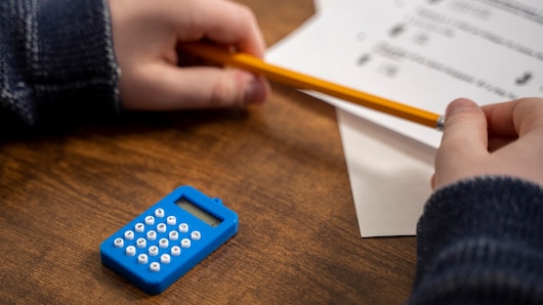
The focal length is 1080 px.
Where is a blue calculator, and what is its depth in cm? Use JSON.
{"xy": [169, 238], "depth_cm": 47.2}
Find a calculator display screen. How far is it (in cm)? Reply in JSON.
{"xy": [198, 212], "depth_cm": 48.9}
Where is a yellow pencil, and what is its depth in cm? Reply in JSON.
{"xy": [310, 83], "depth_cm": 53.6}
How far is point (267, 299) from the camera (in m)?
0.454
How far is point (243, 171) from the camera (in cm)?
51.7
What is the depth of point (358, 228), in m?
0.486
